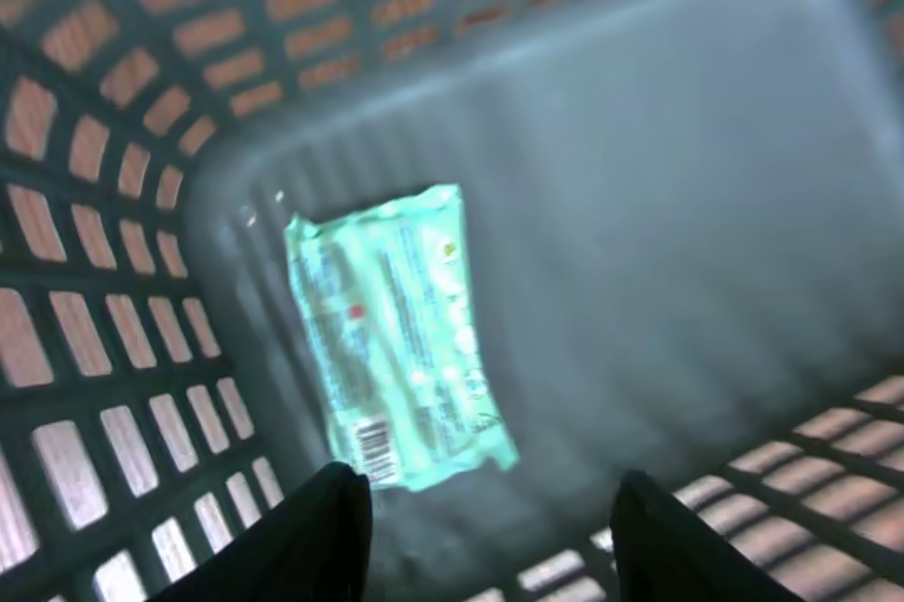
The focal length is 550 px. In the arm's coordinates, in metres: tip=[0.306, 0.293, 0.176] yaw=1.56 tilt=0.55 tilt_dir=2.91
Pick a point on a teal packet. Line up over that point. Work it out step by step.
Teal packet: pixel (416, 428)
Where the gripper would land: (442, 406)
Gap right in the image ≈ -0.011 m
Gap up in the image ≈ -0.009 m
Image right, in the arm's axes = (cos(yaw), sin(yaw)) = (cos(1.56), sin(1.56)) = (0.011, 1.000)
Image up, in the arm's axes = (-sin(yaw), cos(yaw)) = (-1.000, 0.011)
Move = gap right × image right + gap up × image up = -0.011 × (0.011, 1.000) + (-0.009) × (-1.000, 0.011) = (0.009, -0.011) m
New position = tip + move = (0.306, 0.293) + (0.009, -0.011) = (0.315, 0.282) m
Length of the move = √(0.009² + (-0.011)²) = 0.014 m
Lined up already (within 0.02 m)? 0.014 < 0.02, so yes
